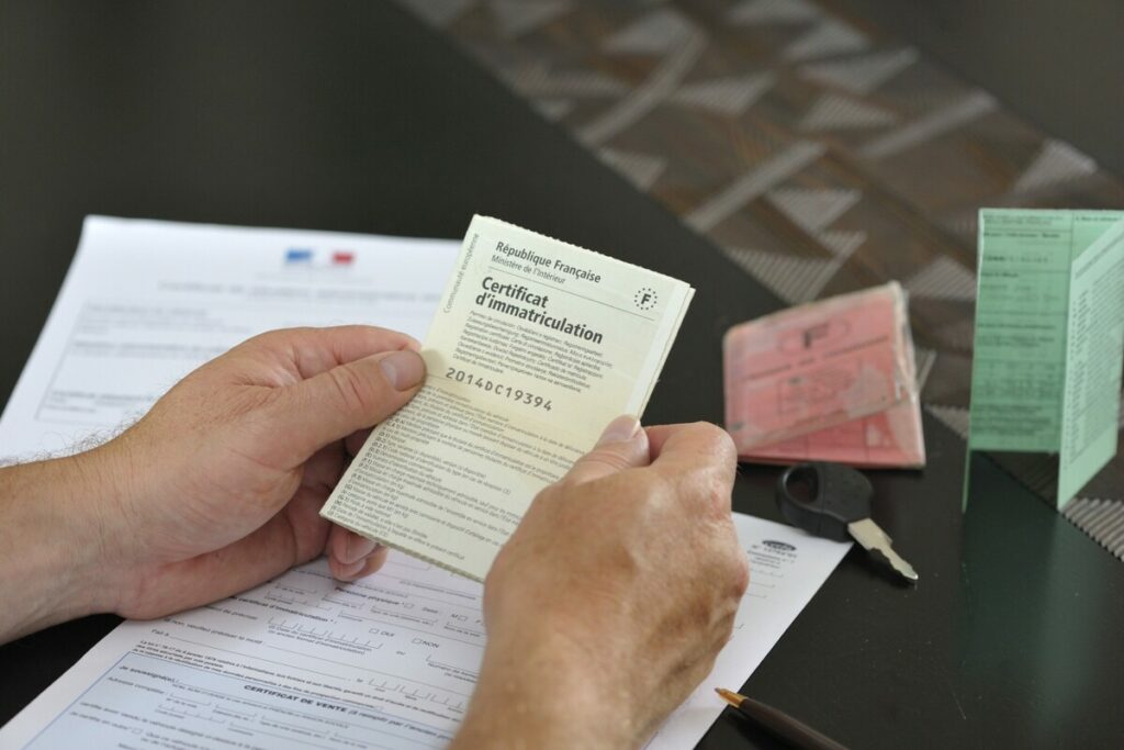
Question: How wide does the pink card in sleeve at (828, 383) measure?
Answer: 9.3 centimeters

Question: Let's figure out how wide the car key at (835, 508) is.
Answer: 3.5 centimeters

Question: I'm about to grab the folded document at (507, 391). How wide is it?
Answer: 8.5 centimeters

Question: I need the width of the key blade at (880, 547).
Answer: 0.9 centimeters

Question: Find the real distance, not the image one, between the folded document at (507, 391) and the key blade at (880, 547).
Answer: 18.7 centimeters

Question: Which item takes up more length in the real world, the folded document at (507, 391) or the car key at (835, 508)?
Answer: the folded document

